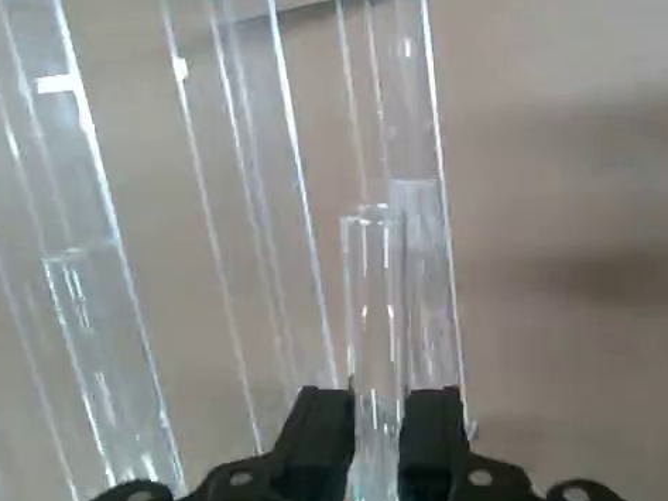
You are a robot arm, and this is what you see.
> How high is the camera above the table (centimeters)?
33.0
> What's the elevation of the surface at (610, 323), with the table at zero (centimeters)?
0.0
